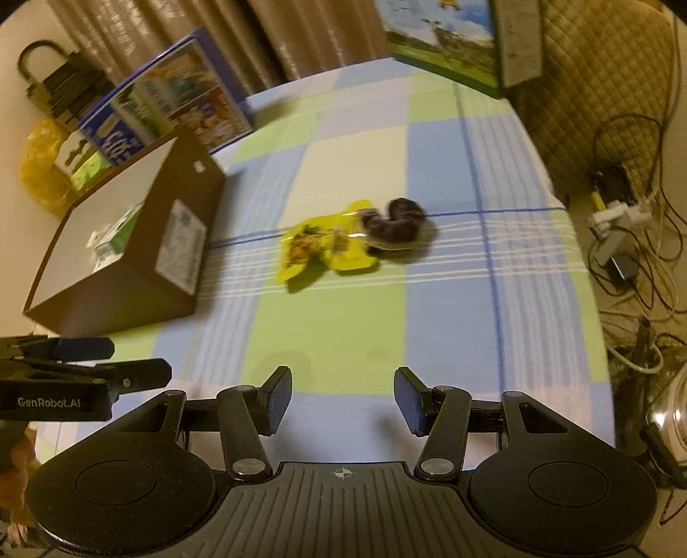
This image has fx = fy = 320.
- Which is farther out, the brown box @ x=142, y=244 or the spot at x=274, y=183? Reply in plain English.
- Probably the spot at x=274, y=183.
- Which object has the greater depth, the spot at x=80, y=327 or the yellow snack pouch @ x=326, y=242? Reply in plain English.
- The spot at x=80, y=327 is the farther one.
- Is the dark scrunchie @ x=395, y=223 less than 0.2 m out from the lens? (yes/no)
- No.
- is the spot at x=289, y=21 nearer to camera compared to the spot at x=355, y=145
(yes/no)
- No.
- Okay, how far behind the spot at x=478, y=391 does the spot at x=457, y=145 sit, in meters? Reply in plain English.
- Something like 0.127 m.
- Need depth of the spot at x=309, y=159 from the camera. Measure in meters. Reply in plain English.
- I'd say 0.411 m.
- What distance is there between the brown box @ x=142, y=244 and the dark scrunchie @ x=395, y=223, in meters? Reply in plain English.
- approx 0.245 m
